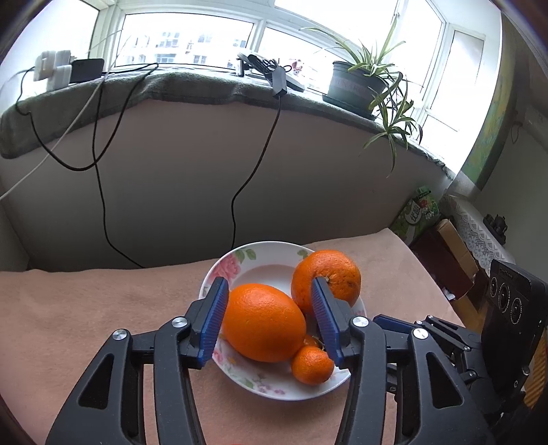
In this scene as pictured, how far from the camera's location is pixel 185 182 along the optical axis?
0.306 metres

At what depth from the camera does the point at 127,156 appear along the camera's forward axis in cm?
23.6

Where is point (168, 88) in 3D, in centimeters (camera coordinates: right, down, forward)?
(-13.0, -17.9, 20.3)

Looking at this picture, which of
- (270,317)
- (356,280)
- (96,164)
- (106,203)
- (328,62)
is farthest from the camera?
(328,62)

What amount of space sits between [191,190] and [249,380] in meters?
0.282

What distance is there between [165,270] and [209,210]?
162 mm

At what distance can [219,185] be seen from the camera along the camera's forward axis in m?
0.336

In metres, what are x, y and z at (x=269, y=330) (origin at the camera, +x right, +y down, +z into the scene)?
(-0.001, 0.076, 0.141)

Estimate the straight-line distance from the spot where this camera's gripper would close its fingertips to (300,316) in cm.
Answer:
5.4

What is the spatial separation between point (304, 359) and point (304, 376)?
1.5cm

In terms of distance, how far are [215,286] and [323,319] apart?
0.190ft

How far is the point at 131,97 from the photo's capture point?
0.183 m

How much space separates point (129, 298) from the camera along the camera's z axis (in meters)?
0.176

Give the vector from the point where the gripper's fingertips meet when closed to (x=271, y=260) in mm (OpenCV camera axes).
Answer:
(2, 4, 116)

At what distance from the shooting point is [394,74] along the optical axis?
299 millimetres

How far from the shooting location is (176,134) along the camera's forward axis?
0.252m

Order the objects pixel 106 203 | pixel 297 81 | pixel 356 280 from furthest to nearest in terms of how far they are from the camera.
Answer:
pixel 297 81, pixel 106 203, pixel 356 280

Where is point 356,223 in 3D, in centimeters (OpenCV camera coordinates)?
(26.9, -1.4, 61.8)

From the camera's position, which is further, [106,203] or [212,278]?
[106,203]

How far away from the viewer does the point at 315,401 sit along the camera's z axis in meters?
0.148

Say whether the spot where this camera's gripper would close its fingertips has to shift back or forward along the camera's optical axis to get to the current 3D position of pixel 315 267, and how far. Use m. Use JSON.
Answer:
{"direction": "forward", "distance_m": 0.066}

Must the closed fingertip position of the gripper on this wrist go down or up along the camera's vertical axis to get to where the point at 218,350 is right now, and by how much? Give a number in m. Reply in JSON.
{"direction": "down", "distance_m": 0.065}

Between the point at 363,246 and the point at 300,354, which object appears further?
the point at 363,246

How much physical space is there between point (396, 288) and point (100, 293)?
41.2 centimetres

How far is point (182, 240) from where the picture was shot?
1.241 feet

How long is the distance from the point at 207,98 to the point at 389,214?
2.340ft
